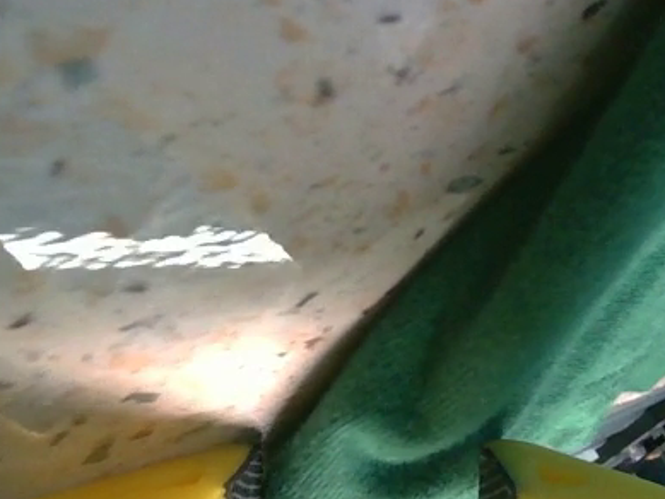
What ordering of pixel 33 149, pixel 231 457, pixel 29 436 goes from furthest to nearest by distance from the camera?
1. pixel 231 457
2. pixel 29 436
3. pixel 33 149

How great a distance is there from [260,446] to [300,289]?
0.04 m

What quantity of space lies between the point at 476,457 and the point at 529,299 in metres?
0.04

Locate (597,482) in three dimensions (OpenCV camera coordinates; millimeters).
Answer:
(30, 26, 75)

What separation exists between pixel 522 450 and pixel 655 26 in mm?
52

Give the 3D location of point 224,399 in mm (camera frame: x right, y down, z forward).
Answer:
(-12, 17, 76)

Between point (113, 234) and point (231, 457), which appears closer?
point (113, 234)

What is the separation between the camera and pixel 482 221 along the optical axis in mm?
71

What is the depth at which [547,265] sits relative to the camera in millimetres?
72

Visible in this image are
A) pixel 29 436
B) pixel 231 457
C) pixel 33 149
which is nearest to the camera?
pixel 33 149

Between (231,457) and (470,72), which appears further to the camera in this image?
(231,457)

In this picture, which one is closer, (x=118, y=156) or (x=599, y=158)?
(x=118, y=156)

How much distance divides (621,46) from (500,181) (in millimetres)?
17

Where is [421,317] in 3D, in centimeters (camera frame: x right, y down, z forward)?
(1.0, 0.8, 7.8)

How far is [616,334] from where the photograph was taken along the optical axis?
10.8 centimetres

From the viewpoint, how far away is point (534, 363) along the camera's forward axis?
84 mm

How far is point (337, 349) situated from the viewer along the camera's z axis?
0.267 feet

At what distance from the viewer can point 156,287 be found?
53mm

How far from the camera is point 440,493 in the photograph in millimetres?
107

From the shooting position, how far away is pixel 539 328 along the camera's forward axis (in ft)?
0.26

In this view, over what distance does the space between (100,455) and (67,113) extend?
4.7 cm

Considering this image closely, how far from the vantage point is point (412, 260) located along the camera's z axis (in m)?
0.07
